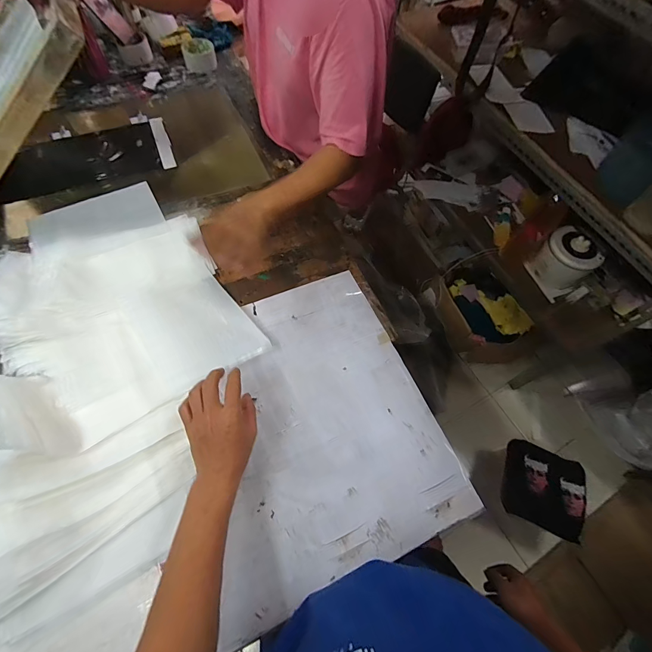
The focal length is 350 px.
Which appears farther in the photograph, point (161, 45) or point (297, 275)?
point (161, 45)

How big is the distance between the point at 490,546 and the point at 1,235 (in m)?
1.66

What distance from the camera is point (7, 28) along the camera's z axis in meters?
0.72

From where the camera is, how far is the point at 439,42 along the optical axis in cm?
128.4

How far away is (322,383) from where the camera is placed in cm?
58.4

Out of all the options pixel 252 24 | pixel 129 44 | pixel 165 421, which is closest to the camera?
pixel 165 421

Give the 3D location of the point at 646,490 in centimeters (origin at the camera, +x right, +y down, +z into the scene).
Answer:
(119.8, 61.6, 130.1)

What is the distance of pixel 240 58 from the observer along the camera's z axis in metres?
1.03

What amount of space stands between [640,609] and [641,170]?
4.379 ft

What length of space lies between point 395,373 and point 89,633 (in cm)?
53.8

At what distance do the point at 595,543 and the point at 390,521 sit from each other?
3.787 feet

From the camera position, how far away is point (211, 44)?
3.269 feet

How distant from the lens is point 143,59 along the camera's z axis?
993 millimetres

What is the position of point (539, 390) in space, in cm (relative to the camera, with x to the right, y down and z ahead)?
(88.0, 26.5, 143.6)

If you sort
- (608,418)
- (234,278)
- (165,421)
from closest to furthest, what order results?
(165,421) → (234,278) → (608,418)

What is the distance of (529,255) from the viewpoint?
118.2 cm

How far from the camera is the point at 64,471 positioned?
1.530 feet

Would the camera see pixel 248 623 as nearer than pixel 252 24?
Yes

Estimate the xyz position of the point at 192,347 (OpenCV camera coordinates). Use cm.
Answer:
(-22.3, 3.6, 58.1)

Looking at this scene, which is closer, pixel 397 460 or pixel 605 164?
pixel 397 460

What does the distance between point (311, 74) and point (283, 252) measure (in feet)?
1.10

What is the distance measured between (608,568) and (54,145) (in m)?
2.05

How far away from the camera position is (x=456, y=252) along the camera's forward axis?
1.62 meters
